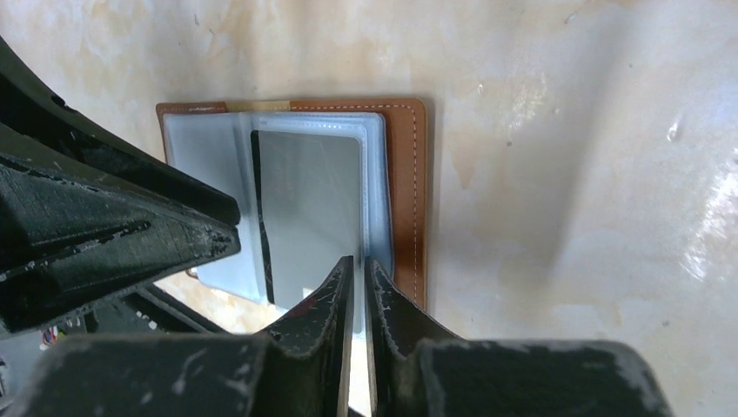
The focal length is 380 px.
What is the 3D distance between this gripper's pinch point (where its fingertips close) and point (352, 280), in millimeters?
35

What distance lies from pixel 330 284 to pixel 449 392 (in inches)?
3.16

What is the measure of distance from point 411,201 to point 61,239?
12.4cm

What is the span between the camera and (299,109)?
0.509 feet

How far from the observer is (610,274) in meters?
0.114

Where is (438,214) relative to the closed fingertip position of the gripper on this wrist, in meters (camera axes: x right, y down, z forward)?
(0.029, -0.019, -0.010)

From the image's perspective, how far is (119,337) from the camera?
0.034m

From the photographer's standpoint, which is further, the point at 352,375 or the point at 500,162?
the point at 500,162

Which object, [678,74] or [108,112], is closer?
[678,74]

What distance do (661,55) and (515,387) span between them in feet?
0.342

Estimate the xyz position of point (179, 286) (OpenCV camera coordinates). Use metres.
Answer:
(-0.129, 0.051, 0.255)

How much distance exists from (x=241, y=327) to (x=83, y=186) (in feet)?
0.434

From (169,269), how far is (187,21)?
12.0 centimetres

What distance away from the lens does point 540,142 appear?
11.5cm

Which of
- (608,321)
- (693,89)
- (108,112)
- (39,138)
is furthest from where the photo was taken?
(108,112)

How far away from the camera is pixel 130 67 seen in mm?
214

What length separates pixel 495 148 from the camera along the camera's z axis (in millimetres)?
122

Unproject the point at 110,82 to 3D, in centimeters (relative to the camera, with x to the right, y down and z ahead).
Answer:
(-16.0, -7.9, 23.0)

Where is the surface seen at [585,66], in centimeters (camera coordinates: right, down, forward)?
(6.0, -4.0, 10.3)

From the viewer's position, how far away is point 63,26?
24.0 cm

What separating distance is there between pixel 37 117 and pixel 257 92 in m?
0.081

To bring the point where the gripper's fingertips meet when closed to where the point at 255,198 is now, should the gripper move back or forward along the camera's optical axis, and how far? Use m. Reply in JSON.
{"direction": "forward", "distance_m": 0.023}

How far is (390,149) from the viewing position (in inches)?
5.27

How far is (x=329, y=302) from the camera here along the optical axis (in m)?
0.095

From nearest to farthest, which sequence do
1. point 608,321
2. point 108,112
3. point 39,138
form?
point 608,321, point 39,138, point 108,112

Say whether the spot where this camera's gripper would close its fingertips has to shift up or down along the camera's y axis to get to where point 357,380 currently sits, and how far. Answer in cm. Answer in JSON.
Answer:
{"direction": "down", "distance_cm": 2.8}

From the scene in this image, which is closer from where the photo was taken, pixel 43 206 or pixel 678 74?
pixel 678 74
